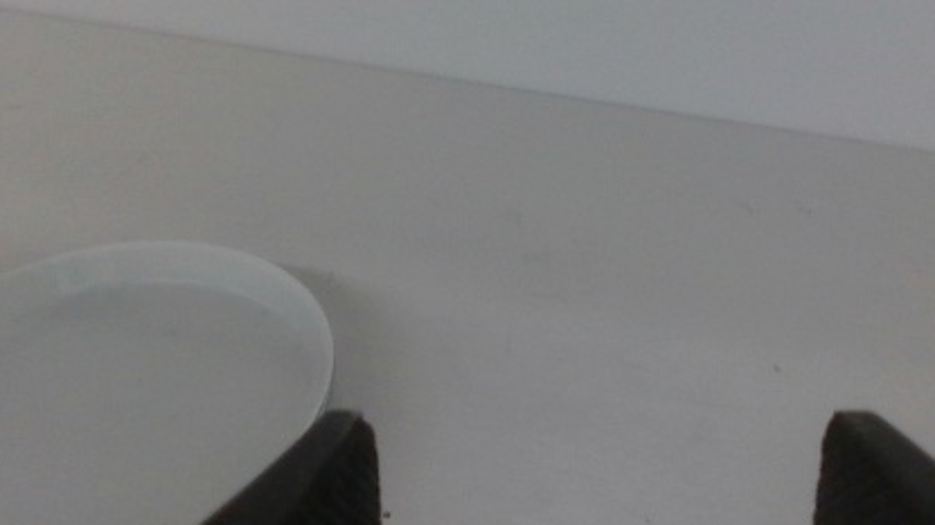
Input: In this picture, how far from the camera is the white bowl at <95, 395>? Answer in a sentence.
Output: The camera is separated from the white bowl at <95, 395> by 43.8 cm.
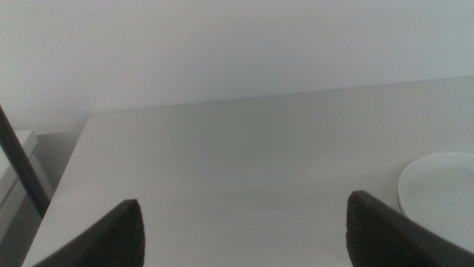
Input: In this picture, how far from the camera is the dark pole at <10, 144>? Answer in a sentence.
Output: The camera is separated from the dark pole at <10, 144> by 38.6 cm.
